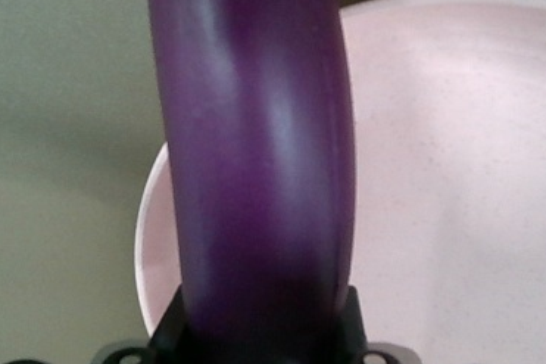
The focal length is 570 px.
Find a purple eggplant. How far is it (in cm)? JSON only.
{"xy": [253, 80], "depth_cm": 9.5}
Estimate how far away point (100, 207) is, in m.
0.21
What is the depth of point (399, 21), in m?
0.14
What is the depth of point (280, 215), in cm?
10.5
